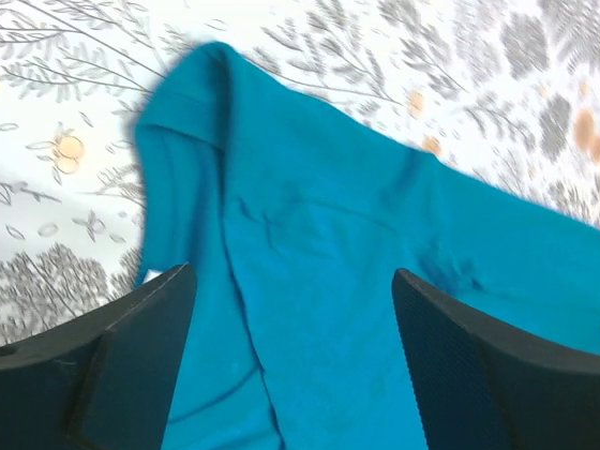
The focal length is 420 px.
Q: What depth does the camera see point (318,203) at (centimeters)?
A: 25.1 cm
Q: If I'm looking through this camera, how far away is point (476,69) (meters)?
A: 0.323 m
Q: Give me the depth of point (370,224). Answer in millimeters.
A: 278 mm
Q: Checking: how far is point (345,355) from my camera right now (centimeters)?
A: 28.6 cm
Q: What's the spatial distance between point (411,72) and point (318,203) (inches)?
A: 4.6 in
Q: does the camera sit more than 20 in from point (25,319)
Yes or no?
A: no
